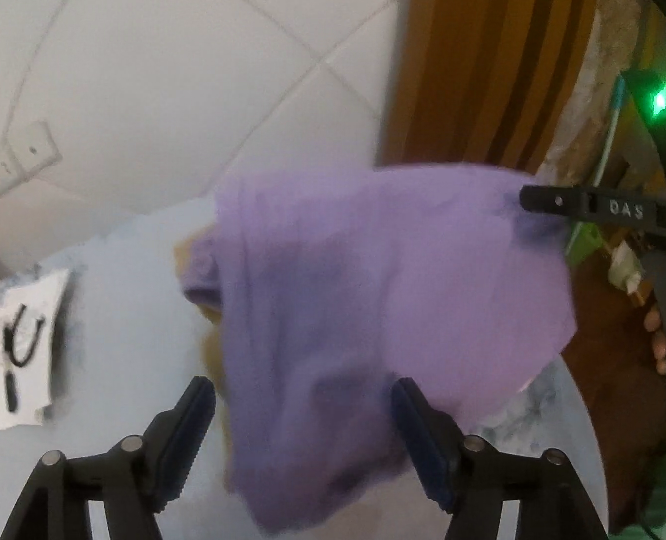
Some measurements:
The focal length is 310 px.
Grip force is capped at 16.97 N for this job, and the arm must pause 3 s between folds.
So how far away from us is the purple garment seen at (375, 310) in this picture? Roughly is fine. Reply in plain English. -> The estimated depth of the purple garment seen at (375, 310) from the camera is 12 cm.
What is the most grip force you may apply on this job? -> 16.97 N
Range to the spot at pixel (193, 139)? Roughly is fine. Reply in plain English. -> Looking through the camera, the spot at pixel (193, 139) is about 46 cm away.
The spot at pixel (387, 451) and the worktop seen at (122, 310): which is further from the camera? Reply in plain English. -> Of the pair the spot at pixel (387, 451) and the worktop seen at (122, 310), the one farther out is the worktop seen at (122, 310).
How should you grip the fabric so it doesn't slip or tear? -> Pinch it gently but firmly
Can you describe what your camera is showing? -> A piece of purple cloth lies over a pale, round-edged table next to a tiled wall, with black gripper parts around it and a white sheet holding small black items on the left.
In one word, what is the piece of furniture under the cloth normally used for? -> Support
